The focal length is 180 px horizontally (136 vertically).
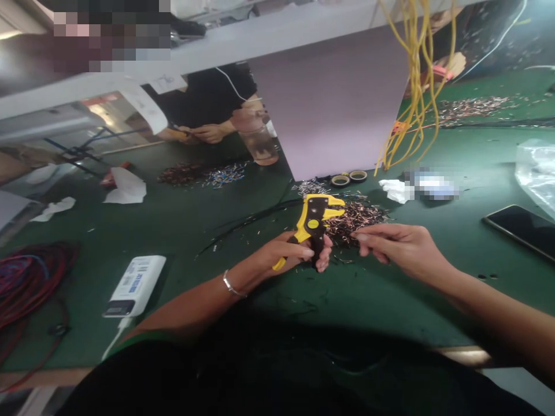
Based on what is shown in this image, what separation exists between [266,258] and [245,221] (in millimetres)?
215

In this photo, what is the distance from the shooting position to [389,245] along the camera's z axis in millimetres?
216

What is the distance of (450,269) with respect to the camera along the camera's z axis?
0.19 m

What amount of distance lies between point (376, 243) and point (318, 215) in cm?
9.5

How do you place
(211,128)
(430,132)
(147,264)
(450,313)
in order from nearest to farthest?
1. (450,313)
2. (147,264)
3. (430,132)
4. (211,128)

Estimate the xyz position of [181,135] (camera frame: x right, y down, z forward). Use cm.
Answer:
(-33.6, -33.8, 70.4)

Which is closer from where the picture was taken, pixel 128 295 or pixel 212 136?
pixel 128 295

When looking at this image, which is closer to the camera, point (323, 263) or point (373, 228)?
point (373, 228)

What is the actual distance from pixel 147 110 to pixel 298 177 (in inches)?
13.22

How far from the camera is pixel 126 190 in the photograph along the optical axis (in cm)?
67.2

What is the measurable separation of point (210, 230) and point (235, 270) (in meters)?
0.22

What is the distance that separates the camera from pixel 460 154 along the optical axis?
1.404ft

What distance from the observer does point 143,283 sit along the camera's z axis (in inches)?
16.22

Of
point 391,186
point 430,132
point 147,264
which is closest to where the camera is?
point 391,186

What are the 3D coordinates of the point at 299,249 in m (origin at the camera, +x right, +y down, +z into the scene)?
(0.033, 0.081, 0.262)

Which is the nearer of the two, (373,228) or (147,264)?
(373,228)

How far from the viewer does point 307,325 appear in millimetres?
290

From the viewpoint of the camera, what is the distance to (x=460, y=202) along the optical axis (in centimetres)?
34.8

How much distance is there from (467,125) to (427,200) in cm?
38.1

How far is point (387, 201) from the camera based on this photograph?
1.283ft

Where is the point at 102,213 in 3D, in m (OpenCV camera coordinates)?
(-0.561, 0.028, 0.666)

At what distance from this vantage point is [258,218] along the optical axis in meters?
0.47

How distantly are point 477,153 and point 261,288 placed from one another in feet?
2.18
